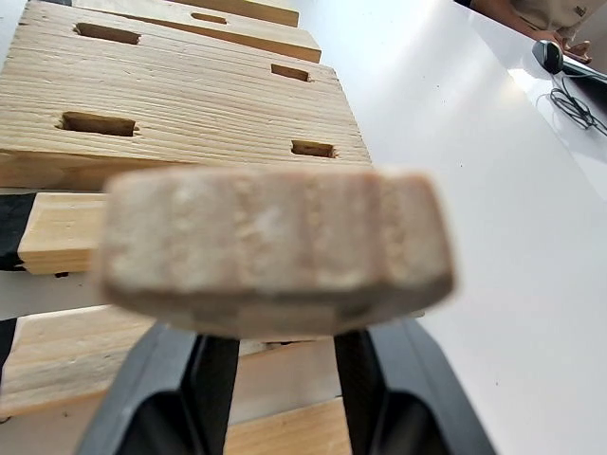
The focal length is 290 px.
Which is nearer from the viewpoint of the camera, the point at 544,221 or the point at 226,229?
the point at 226,229

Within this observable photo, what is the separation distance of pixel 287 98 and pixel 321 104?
0.097 feet

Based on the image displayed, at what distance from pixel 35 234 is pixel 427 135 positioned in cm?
34.4

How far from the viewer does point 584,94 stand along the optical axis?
2.167ft

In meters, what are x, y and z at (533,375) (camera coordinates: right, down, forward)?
(0.173, 0.095, 0.209)

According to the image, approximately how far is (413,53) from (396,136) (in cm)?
21.0

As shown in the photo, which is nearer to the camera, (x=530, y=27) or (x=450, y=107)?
(x=450, y=107)

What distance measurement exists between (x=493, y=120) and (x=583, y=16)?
3.819 ft

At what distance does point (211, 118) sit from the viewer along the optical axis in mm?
187

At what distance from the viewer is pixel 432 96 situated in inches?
14.47

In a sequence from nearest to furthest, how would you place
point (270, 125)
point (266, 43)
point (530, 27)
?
point (270, 125) → point (266, 43) → point (530, 27)

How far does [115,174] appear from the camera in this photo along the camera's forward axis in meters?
0.16

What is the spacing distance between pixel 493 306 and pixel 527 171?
0.24 meters

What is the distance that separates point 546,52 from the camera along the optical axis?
631 mm

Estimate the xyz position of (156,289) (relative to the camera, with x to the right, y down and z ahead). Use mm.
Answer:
(-20, 7, 42)

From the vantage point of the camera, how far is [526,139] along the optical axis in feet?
1.34

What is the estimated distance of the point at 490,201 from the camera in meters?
0.30

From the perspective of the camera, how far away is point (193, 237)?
4.3cm

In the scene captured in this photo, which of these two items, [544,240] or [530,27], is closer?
[544,240]

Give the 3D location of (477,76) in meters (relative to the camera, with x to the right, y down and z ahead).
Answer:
(0.289, -0.267, 0.456)

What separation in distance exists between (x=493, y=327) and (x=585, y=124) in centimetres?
60.1

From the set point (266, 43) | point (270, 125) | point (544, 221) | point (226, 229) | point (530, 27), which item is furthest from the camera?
point (530, 27)

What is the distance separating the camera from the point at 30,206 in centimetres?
13.0
